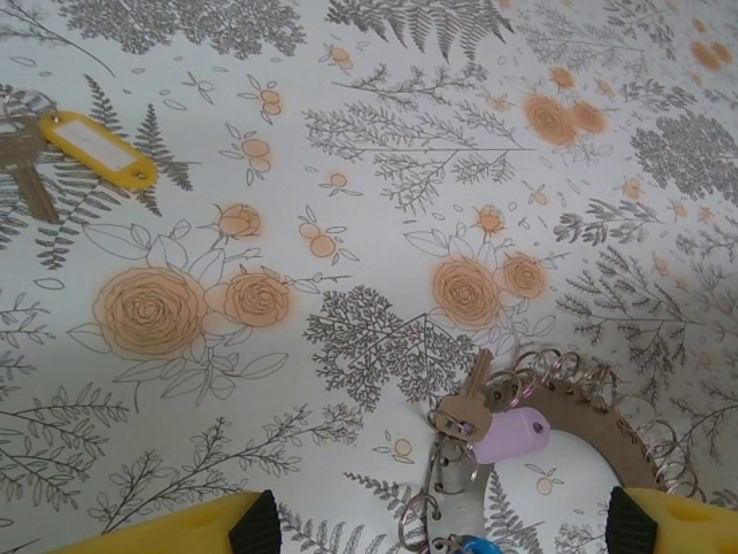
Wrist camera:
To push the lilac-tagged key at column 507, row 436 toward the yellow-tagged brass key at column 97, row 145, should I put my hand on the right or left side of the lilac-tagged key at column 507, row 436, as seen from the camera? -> Right.
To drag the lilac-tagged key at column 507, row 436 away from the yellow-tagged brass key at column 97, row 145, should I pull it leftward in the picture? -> No.
